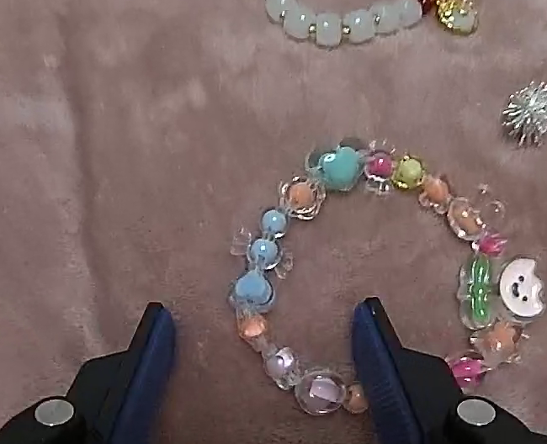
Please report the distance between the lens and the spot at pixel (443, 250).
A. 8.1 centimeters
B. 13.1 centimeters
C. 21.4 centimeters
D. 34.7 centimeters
B
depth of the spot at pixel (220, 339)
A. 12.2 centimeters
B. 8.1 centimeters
A
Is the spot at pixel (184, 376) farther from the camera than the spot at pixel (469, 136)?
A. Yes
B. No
B
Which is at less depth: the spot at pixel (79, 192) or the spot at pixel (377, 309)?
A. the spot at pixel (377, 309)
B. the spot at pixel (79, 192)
A
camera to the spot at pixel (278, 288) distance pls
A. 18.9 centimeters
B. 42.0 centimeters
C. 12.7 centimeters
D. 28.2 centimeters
C
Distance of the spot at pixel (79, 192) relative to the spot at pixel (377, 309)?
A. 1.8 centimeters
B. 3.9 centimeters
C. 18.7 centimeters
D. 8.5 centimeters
D
